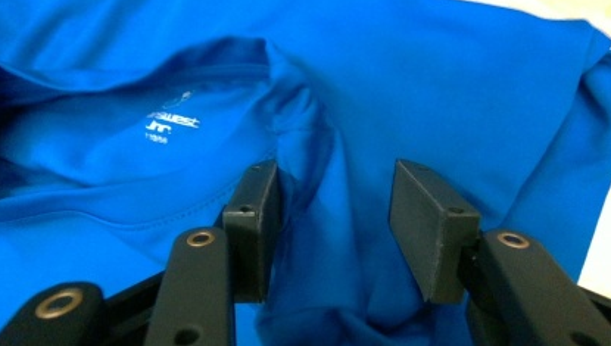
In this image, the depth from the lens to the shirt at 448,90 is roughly 10.1 cm.
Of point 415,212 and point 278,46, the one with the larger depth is point 278,46.
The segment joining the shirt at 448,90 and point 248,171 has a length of 6.8 cm.
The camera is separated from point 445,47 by 10.5 cm.
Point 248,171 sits 9.6 cm from the camera.
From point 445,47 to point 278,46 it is 6.0 cm.
